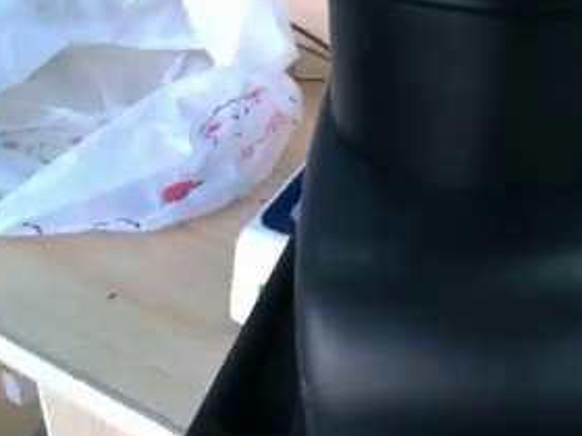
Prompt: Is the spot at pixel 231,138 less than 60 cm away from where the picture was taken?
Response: Yes

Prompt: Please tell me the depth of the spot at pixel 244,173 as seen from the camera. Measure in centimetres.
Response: Approx. 49.5 cm

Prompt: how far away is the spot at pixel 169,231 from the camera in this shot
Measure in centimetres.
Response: Approx. 45.5 cm

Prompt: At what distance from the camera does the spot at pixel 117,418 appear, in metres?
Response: Approx. 0.333 m

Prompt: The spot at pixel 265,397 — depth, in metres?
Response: Approx. 0.085 m

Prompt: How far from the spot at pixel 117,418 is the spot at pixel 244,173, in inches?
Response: Approx. 8.3 in

